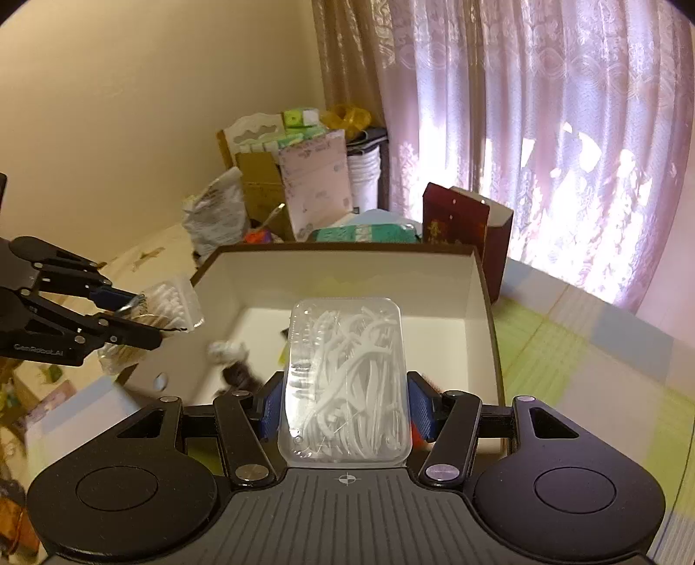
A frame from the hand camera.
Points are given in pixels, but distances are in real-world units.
the point at x=619, y=359 ↔ the point at x=520, y=146 distance: 1.1 m
the point at x=142, y=149 camera depth: 1.2 m
the point at x=234, y=130 z-depth: 1.2 m
the point at x=142, y=149 → the point at x=363, y=152 length: 1.1 m
closest between the point at x=376, y=402 and the point at x=520, y=146: the point at x=376, y=402
lens-to-point at x=619, y=359 distance: 0.3 m
depth of the point at x=363, y=152: 1.4 m
depth reading for the point at x=377, y=124: 1.5 m
